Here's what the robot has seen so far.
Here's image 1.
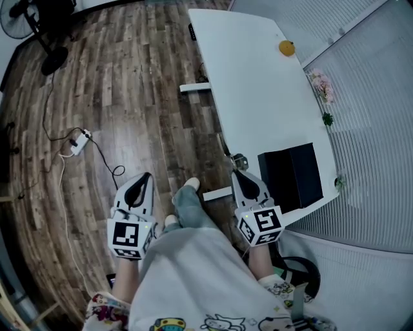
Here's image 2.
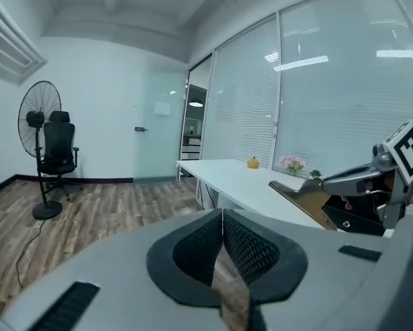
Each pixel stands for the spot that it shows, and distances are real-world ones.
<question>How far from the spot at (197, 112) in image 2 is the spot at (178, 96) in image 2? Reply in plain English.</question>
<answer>~1.7 ft</answer>
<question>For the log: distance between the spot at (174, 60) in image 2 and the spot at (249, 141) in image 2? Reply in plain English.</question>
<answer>Estimated: 7.5 ft.</answer>
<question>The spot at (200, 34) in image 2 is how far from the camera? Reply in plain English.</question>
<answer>The spot at (200, 34) in image 2 sits about 6.1 ft away.</answer>
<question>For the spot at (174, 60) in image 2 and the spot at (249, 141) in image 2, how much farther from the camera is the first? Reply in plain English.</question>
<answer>By about 3.0 ft.</answer>
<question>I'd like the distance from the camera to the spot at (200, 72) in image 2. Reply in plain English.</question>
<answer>That's 7.2 ft.</answer>
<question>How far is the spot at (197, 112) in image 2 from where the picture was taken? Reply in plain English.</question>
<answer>Depth: 8.5 ft.</answer>
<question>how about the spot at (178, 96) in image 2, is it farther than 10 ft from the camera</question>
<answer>no</answer>
